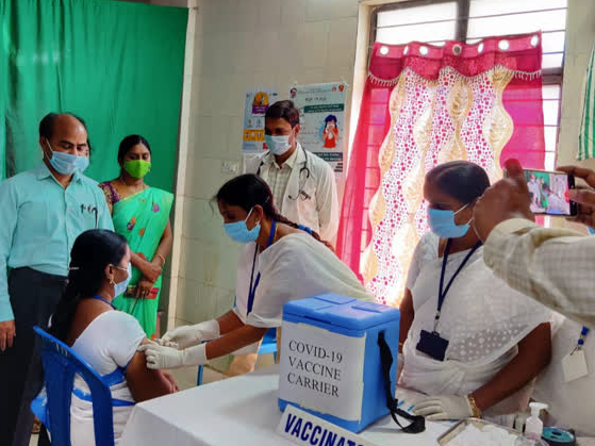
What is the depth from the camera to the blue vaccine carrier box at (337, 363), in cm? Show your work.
Opposite edges: (341, 295), (342, 427)
Real size parallel to the image plane ≈ 27.1 cm
Size in pixels = √((342 − 341)² + (427 − 295)²) = 132 px
Focal length ≈ 610 px
Distance from the camera = focal length × real size / size in pixels = 610 × 27.1 / 132 = 125.2 cm
